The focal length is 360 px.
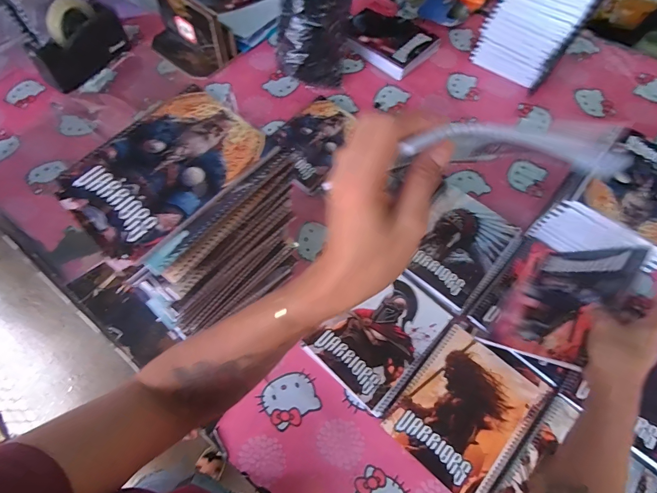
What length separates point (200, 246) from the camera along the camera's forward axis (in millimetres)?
362

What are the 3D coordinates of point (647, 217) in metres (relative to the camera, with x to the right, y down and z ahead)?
(0.468, -0.041, 0.579)

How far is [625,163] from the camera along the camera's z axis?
625 millimetres

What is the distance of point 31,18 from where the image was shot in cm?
78.7

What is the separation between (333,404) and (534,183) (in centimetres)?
57.7

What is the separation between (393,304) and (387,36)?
2.275ft

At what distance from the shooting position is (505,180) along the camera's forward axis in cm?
76.2

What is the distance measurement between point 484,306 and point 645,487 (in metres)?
0.303

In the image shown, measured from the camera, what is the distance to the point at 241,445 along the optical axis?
504 millimetres

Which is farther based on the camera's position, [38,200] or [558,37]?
[558,37]

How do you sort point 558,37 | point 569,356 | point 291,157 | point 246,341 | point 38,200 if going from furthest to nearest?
point 558,37 > point 38,200 > point 569,356 > point 291,157 > point 246,341

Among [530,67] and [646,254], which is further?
[530,67]

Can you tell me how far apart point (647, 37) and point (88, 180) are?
2.436 m

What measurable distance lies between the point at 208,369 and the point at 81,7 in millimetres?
914

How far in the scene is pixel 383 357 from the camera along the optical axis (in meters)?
0.560

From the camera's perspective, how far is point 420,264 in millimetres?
634

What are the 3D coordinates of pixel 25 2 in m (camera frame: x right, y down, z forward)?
(-0.665, -0.532, 0.763)

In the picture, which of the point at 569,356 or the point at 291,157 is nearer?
the point at 291,157

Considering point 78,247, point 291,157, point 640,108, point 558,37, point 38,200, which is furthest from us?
point 640,108

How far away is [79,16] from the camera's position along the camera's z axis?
2.589 ft

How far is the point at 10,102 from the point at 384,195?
995 mm

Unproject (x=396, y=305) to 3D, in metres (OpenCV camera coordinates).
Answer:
(0.107, 0.097, 0.593)

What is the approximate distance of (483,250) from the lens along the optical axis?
0.653 meters
